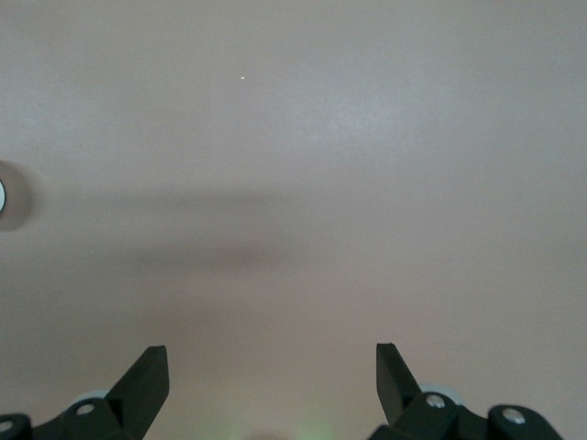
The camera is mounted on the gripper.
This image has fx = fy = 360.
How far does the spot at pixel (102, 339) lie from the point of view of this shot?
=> Roughly 653 millimetres from the viewpoint.
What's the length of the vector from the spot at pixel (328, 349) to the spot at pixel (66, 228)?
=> They're about 513 millimetres apart.
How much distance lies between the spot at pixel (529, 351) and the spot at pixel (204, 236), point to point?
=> roughly 637 millimetres
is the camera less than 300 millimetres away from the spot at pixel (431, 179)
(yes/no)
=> No
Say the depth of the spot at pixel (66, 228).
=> Its depth is about 609 millimetres.
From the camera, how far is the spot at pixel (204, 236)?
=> Estimated at 613 millimetres.
